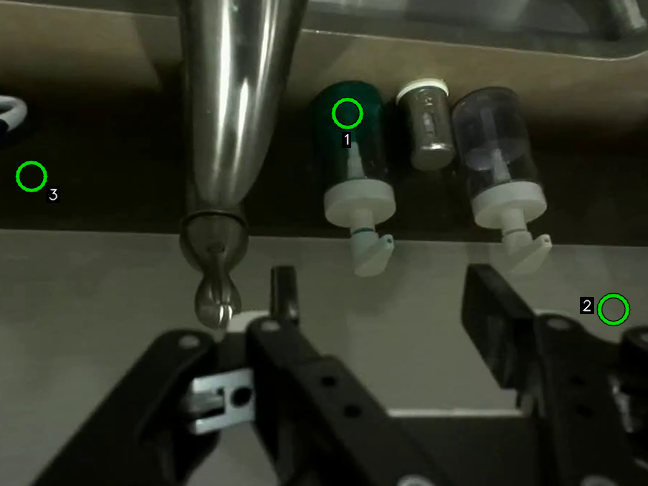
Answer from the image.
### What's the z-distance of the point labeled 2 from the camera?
Depth: 56.8 centimetres.

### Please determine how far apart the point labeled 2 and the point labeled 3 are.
approx 59.0 centimetres

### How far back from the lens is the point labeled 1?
46.7 centimetres or so.

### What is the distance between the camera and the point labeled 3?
45.7 centimetres.

